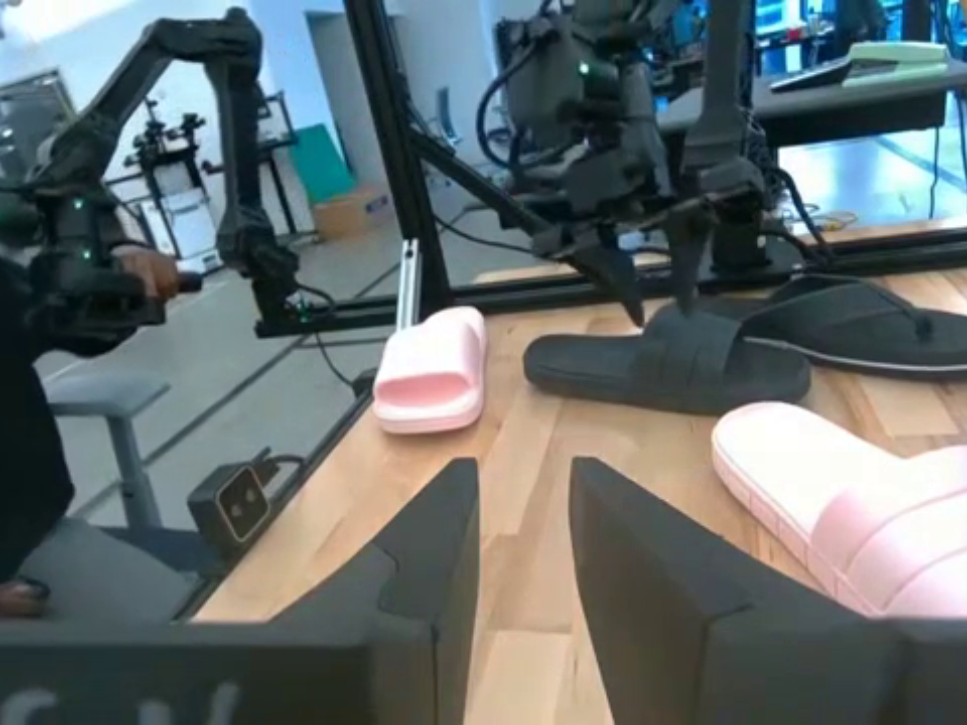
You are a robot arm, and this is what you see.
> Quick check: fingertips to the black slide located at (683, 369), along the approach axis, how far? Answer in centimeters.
37.2 cm
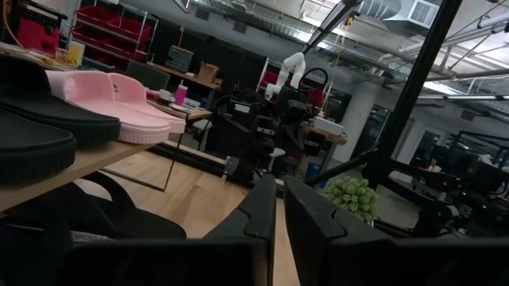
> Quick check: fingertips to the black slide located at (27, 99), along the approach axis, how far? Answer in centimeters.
18.5 cm
